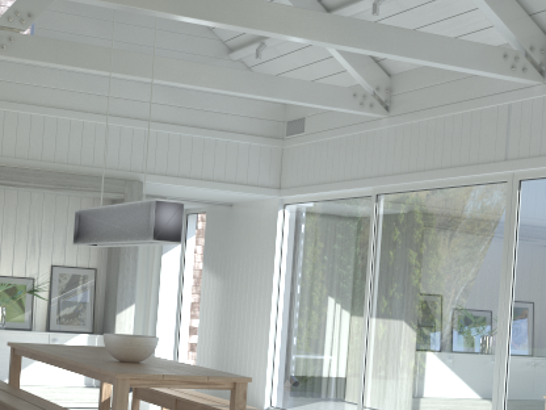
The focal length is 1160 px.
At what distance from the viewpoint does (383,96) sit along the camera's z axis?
36.3 feet

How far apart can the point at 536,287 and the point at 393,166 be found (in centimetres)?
246

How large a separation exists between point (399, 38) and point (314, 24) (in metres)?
0.69

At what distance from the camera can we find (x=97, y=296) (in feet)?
41.1

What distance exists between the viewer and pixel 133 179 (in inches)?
487

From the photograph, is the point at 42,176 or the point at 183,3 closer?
the point at 183,3

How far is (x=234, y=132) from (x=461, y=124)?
3.58 m

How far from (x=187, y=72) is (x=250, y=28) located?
92.8 inches

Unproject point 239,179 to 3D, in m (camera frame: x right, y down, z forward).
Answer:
(-0.37, -0.28, 12.91)

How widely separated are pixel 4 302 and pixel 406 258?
13.6 feet

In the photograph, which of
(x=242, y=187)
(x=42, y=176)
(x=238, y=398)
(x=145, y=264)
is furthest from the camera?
(x=145, y=264)

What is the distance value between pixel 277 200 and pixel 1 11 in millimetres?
4854

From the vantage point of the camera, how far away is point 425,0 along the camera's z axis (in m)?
9.75

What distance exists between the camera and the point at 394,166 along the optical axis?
10904 mm

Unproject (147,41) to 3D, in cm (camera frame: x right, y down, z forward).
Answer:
(-133, -173, 1252)

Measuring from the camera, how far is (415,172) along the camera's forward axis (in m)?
10.5

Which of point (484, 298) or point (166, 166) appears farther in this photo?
point (166, 166)

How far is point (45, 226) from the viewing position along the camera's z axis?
1230cm

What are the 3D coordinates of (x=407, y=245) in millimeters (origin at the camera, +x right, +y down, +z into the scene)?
(1236, 371, 10602)

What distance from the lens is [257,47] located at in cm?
1210

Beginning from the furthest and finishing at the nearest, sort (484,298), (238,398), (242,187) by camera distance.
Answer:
(242,187), (484,298), (238,398)

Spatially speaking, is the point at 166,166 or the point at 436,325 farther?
the point at 166,166

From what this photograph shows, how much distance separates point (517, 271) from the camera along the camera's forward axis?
9.09m
